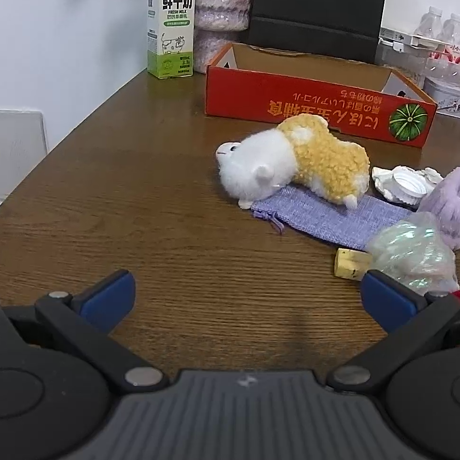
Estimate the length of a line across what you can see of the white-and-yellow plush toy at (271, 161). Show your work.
Real span ≈ 13.3 cm
Endpoints: (218, 161), (368, 161)
Apparent span = 368 - 218 = 150 px
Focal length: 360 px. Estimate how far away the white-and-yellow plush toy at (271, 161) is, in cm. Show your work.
Distance from the camera = focal length · real span / apparent span = 360 · 13.3 / 150 = 31.9 cm
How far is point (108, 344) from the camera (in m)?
0.069
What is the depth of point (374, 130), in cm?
47.5
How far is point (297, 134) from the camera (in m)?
0.315
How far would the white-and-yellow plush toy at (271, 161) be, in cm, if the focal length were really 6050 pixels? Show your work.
Distance from the camera = focal length · real span / apparent span = 6050 · 13.3 / 150 = 536.4 cm
